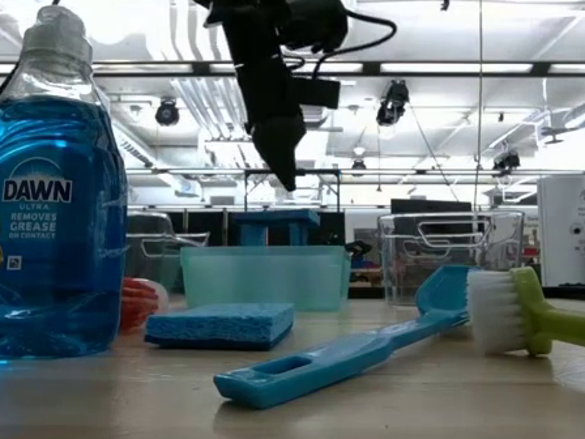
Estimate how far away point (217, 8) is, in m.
0.440
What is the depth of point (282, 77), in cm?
47.5
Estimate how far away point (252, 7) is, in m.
0.443
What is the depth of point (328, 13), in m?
0.466
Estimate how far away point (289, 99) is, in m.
0.475
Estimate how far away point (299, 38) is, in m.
0.471
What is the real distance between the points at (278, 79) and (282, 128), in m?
0.083
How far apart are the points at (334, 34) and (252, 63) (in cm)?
10.5
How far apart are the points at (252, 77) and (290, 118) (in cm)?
8.4
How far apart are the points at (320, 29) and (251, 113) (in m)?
0.119
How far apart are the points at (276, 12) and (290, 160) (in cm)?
16.5
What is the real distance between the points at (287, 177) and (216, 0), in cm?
20.3
